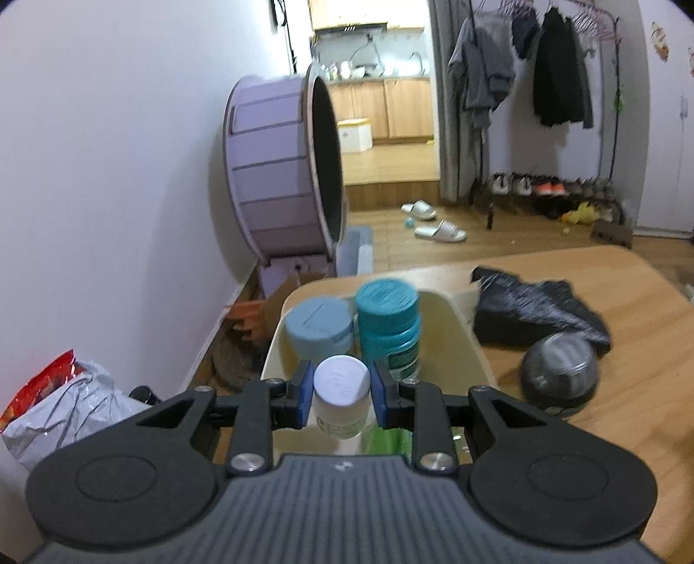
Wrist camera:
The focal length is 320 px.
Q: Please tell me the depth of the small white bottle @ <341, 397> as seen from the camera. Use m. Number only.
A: 0.126
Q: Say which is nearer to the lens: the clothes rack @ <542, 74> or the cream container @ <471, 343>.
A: cream container
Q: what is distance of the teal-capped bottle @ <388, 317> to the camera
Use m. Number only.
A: 0.210
